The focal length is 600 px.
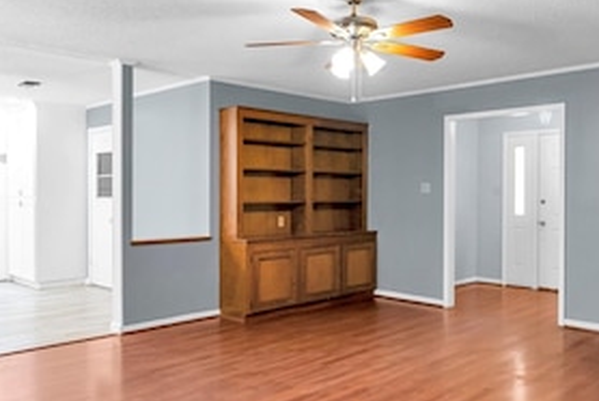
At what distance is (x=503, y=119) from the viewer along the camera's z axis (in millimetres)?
8141

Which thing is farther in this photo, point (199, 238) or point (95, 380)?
point (199, 238)

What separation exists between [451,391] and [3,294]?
5.92m

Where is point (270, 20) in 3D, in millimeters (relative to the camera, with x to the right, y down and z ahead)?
(-177, -1215, 4127)

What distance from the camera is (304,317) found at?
241 inches

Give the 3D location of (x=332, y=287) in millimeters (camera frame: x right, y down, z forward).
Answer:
(410, 1010, 6776)

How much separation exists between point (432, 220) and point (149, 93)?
11.9ft

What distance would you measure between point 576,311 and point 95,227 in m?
6.17

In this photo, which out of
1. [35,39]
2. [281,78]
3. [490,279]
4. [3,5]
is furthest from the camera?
[490,279]

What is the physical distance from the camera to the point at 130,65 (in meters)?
5.71

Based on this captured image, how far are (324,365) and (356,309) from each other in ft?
7.36

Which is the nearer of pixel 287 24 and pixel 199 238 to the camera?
pixel 287 24

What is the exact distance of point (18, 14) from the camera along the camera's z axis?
4177 millimetres

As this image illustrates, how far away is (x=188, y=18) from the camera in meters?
4.16

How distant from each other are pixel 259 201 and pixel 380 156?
1.70m

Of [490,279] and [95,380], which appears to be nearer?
[95,380]

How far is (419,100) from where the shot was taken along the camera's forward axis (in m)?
6.90

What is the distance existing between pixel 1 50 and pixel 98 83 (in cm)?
153

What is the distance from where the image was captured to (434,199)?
6.76 meters

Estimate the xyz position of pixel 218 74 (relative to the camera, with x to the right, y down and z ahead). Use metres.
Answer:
(-0.78, -1.25, 6.08)

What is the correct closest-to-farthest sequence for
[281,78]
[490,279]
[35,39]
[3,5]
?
1. [3,5]
2. [35,39]
3. [281,78]
4. [490,279]

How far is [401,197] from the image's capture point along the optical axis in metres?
7.11

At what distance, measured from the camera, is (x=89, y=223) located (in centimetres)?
851
